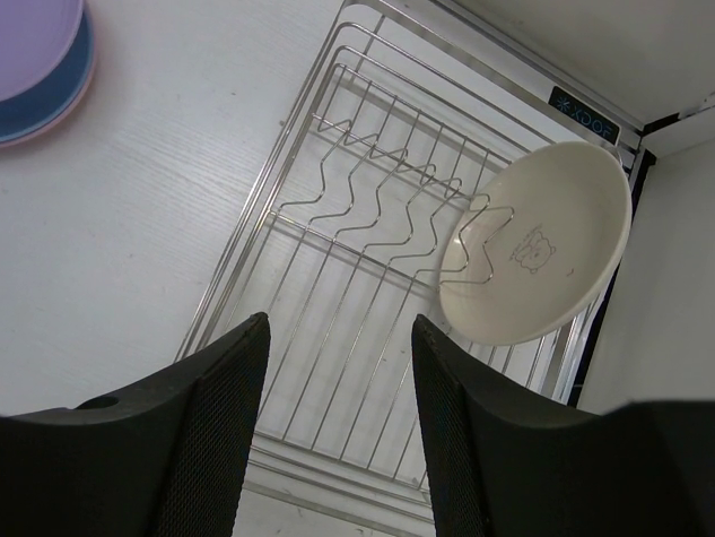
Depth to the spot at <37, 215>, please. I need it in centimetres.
About 39.0 cm from the camera.
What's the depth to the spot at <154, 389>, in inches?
The spot at <154, 389> sits about 3.3 in away.
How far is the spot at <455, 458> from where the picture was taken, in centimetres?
It's 8.1 cm away.
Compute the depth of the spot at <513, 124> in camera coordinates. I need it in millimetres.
That's 523 mm.
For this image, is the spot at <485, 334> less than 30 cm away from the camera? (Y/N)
N
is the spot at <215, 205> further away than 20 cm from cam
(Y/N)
Y
